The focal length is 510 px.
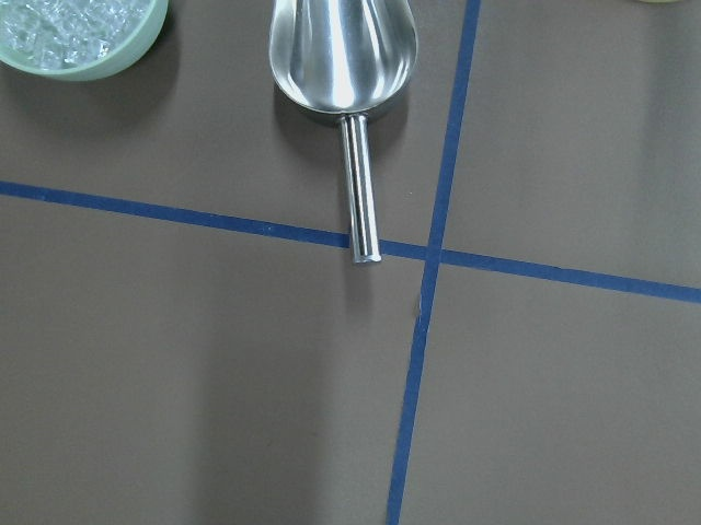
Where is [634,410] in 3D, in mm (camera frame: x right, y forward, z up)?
(195, 349, -104)

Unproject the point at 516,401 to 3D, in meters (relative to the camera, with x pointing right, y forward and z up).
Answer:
(0.114, 0.352, -0.098)

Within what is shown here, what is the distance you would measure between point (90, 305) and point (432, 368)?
0.25m

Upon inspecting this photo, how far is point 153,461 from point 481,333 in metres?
0.25

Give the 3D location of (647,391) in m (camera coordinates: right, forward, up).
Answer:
(0.204, 0.349, -0.090)

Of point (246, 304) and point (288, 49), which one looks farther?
point (246, 304)

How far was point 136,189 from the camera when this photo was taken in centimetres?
36.8

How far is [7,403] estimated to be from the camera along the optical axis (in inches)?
14.35

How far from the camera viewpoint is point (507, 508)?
34.9 centimetres

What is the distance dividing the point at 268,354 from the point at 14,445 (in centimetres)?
19.6

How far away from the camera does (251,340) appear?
0.36m

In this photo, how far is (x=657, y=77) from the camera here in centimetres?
35.8

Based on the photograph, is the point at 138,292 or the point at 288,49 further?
the point at 138,292

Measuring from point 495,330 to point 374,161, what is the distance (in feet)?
0.48

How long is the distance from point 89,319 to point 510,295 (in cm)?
30.2

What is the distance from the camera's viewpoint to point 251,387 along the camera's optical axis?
359 millimetres

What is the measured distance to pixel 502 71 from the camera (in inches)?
14.25

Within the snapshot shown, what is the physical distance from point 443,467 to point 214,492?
0.530 feet

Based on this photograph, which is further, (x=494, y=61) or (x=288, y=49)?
(x=494, y=61)

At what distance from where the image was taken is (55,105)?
373 millimetres

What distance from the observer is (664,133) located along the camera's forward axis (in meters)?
0.36
